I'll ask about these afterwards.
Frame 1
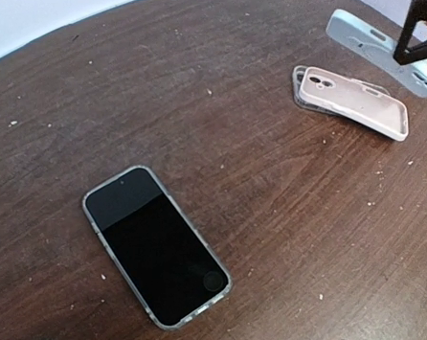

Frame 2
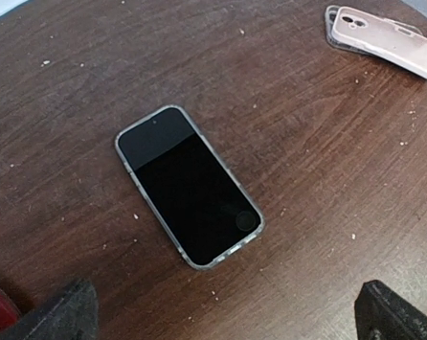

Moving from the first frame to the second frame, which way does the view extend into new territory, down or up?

Down.

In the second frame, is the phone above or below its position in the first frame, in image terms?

Above.

